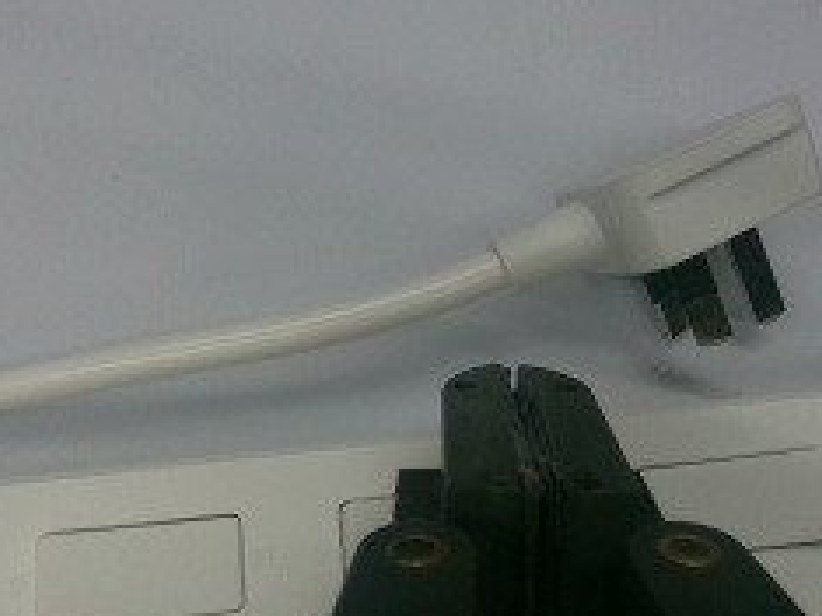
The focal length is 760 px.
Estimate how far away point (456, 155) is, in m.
0.15
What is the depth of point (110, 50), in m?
0.16
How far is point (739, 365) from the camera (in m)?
0.14
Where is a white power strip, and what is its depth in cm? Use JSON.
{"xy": [19, 582], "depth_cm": 10.9}
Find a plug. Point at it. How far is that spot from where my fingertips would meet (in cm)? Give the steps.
Where the fingertips would meet: pixel (503, 428), depth ~ 11.2 cm
Plug: pixel (683, 204), depth ~ 11.4 cm
Forward = object depth - fingertip depth = 11.4 - 11.2 = 0.2 cm
Right of the fingertips ~ 2.7 cm
Down from the fingertips ~ -3.3 cm
Straight-line distance = sqrt(forward**2 + right**2 + down**2) = sqrt(0.2**2 + 2.7**2 + (-3.3)**2) = 4.3 cm
